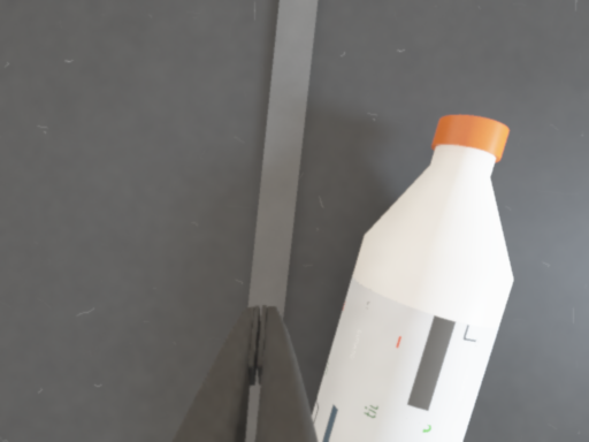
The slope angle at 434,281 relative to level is 20 deg.
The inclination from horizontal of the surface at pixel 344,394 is 58 deg.
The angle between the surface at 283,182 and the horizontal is 0 deg.
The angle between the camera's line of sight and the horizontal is 85 deg.
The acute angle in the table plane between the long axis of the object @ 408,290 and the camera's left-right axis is 74 deg.
